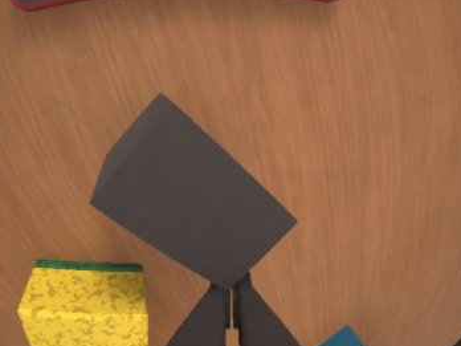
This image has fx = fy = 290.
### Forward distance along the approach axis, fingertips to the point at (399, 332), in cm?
14 centimeters along the approach axis.

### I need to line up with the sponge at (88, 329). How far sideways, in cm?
Close to 6 centimeters left.

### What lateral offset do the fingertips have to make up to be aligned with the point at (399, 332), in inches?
That's 8 inches right.

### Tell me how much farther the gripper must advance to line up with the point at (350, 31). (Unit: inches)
Something like 1 inch.

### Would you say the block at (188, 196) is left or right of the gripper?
left

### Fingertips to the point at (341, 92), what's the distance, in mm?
Around 107 millimeters to the point at (341, 92).

